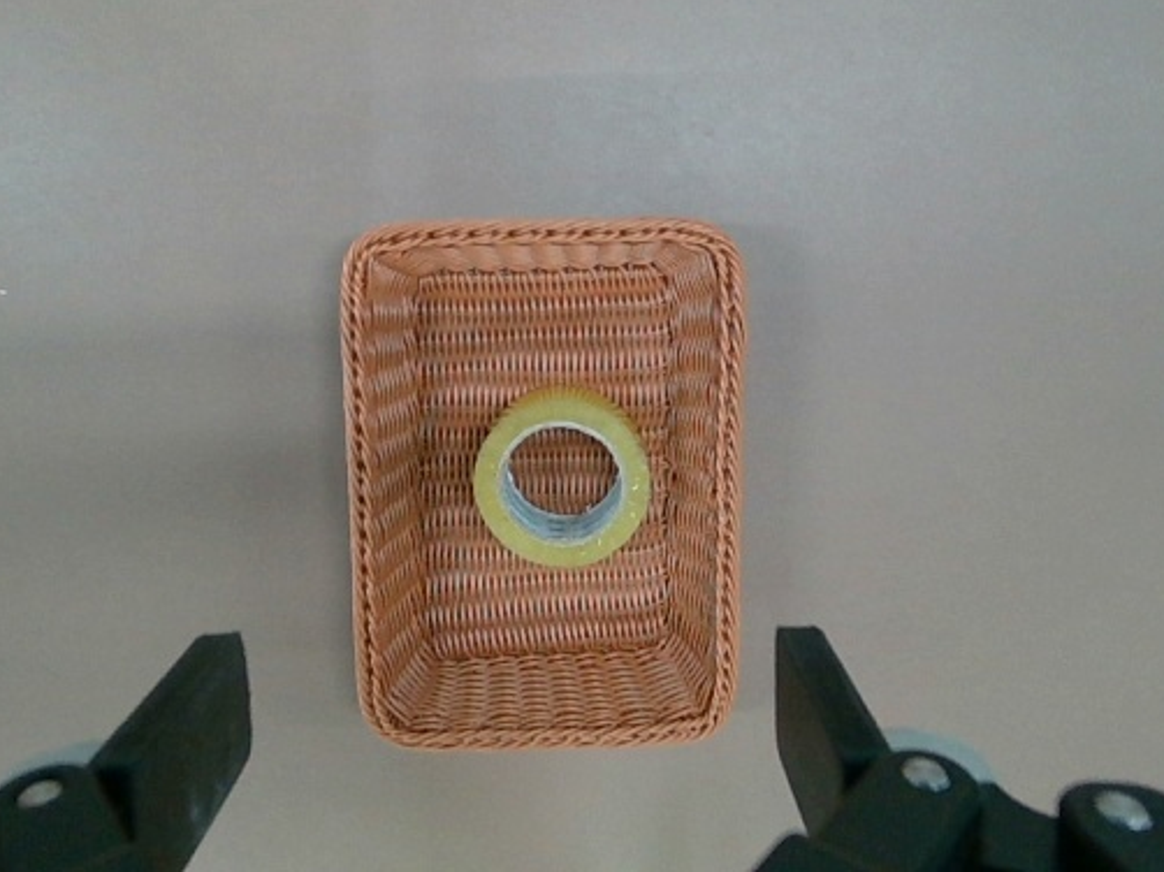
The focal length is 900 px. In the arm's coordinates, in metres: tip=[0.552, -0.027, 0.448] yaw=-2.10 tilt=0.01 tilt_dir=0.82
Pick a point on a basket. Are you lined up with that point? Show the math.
Basket: pixel (386, 502)
Going straight down, the gripper lands at: (556, 333)
Gap right in the picture ~ -0.112 m
Gap up in the picture ~ -0.106 m
Picture right, in the arm's axes = (cos(yaw), sin(yaw)) = (cos(-2.10), sin(-2.10)) = (-0.505, -0.863)
Picture up, in the arm's axes = (-sin(yaw), cos(yaw)) = (0.863, -0.505)
Move = gap right * picture right + gap up * picture up = -0.112 * (-0.505, -0.863) + (-0.106) * (0.863, -0.505) = (-0.035, 0.150) m
New position = tip + move = (0.552, -0.027) + (-0.035, 0.150) = (0.517, 0.123) m
Distance to move = sqrt((-0.035)**2 + 0.150**2) = 0.154 m
Lined up (within 0.02 m)? 0.154 >= 0.02, so no
